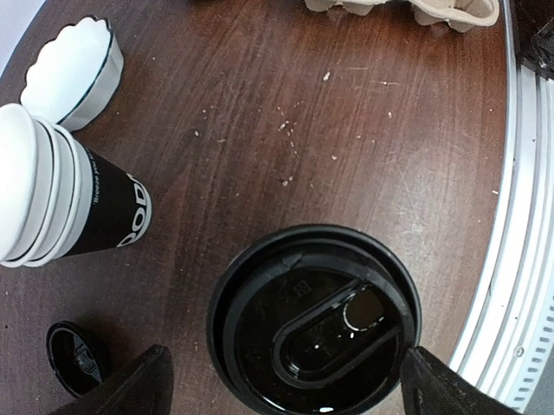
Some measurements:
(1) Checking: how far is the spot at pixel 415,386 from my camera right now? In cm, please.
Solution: 8
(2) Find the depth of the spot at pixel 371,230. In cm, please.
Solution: 22
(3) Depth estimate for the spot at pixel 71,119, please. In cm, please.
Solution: 22
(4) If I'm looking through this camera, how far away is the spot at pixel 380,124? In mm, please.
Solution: 228
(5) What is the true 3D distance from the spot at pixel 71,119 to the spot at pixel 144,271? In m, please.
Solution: 0.16
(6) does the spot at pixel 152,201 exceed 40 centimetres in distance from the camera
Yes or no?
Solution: No.
